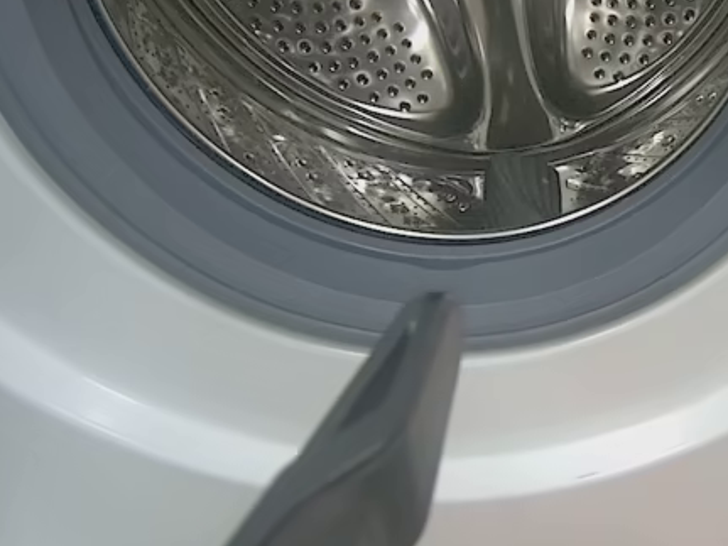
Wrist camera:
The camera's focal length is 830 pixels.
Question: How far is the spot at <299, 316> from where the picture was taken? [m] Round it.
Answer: 0.41 meters

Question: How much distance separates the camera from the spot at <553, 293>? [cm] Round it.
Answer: 38 centimeters

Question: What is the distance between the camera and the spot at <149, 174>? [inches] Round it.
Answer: 15 inches

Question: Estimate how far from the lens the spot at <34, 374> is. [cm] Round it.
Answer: 42 centimeters

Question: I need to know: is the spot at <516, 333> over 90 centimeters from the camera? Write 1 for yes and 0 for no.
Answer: 0

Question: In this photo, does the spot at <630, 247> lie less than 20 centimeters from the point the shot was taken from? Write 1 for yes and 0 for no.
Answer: 0

